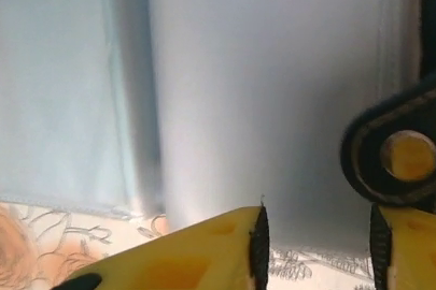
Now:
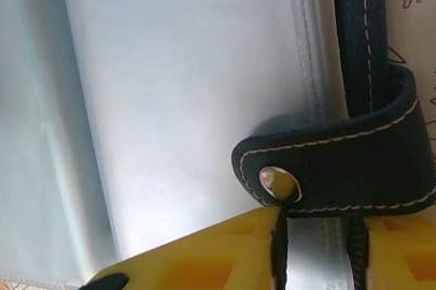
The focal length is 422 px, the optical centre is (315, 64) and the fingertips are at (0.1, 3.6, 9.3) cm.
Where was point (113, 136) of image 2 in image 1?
[173, 60]
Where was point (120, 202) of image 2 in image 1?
[171, 133]
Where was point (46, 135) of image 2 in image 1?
[112, 55]
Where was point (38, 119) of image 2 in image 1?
[106, 39]
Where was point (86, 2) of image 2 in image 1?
out of view
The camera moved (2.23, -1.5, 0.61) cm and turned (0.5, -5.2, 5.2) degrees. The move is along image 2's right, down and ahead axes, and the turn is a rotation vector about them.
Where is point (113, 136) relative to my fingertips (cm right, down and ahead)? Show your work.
Same point in image 1: (173, 60)
Lens distortion: small
With the camera's turn undone = (173, 60) rotated by (-0.5, 5.2, -5.2) degrees = (215, 75)
Disparity in x = 215 - 113 = 102 px
Pixels from centre = 215 - 315 = -100 px
Depth = (focal length * move right - pixels from centre * move ahead) / disparity = (422 * 2.23 - (-100) * 0.61) / 102 = (941.06 - (-61)) / 102 = 1002.06 / 102 = 9.8 cm
Right of the camera = (x - centre x) * depth / focal length = (113 - 315) * 9.8 / 422 = -4.7 cm
Down from the camera = (y - centre y) * depth / focal length = (136 - 64) * 9.8 / 422 = 1.7 cm
From the fingertips = (right, down, depth) - fingertips = (-4.7, 1.7, 9.8) - (0.1, 3.6, 9.3) = (-4.8, -1.9, 0.5) cm
Between the fingers? maybe
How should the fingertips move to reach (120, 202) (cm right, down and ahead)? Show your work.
Same point in image 1: (171, 133)
Lens distortion: small
With the camera's turn undone = (171, 133) rotated by (-0.5, 5.2, -5.2) degrees = (219, 146)
Disparity in x = 219 - 120 = 99 px
Pixels from centre = 219 - 315 = -96 px
Depth = (focal length * move right - pixels from centre * move ahead) / disparity = (422 * 2.23 - (-96) * 0.61) / 99 = (941.06 - (-58.56)) / 99 = 999.62 / 99 = 10.1 cm
Right of the camera = (x - centre x) * depth / focal length = (120 - 315) * 10.1 / 422 = -4.7 cm
Down from the camera = (y - centre y) * depth / focal length = (202 - 64) * 10.1 / 422 = 3.3 cm
From the fingertips = (right, down, depth) - fingertips = (-4.7, 3.3, 10.1) - (0.1, 3.6, 9.3) = (-4.8, -0.3, 0.8) cm
Between the fingers? maybe
